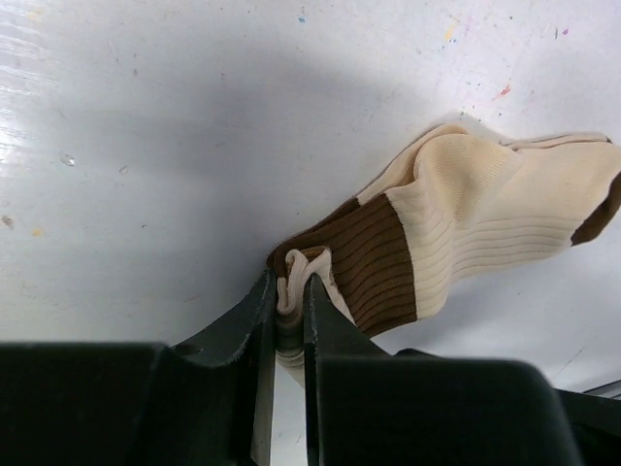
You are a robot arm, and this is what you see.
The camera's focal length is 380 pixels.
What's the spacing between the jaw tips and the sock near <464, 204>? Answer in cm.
It measures 9.1 cm.
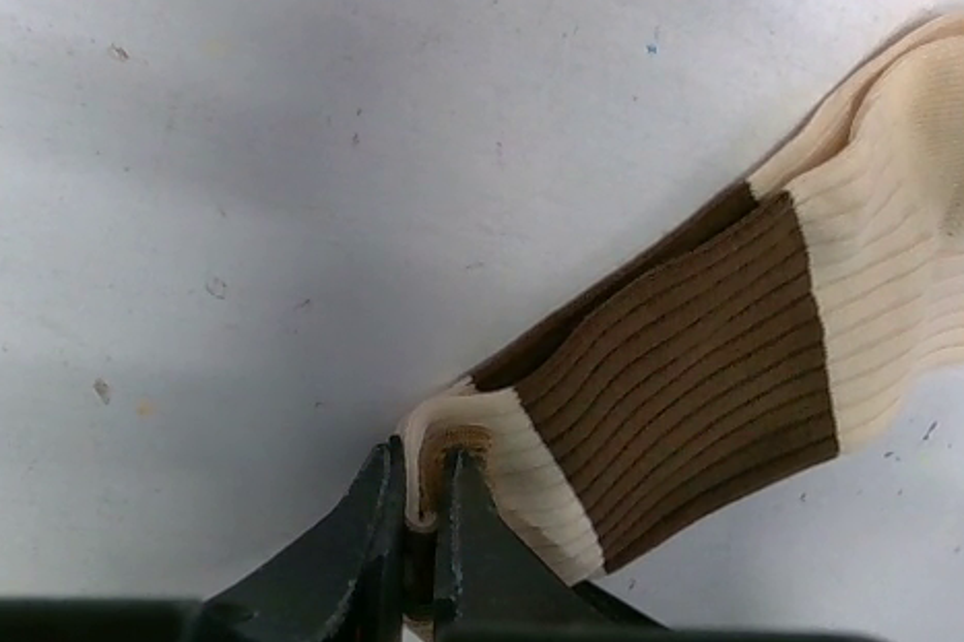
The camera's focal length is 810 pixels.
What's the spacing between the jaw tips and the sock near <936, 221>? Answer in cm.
It measures 12.3 cm.
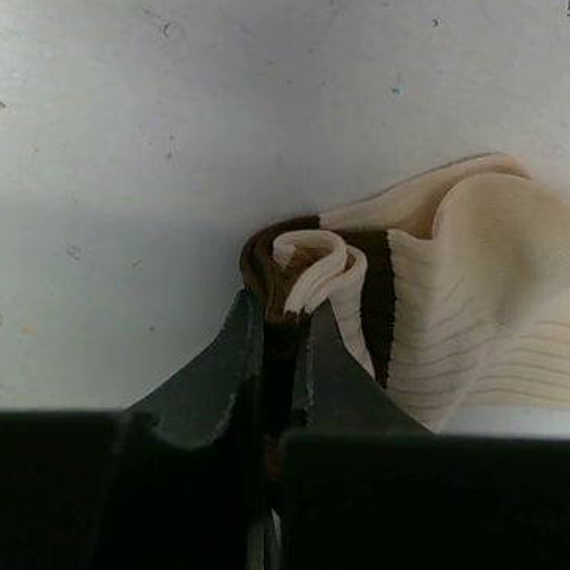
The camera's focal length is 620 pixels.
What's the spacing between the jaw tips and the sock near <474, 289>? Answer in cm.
It measures 6.0 cm.
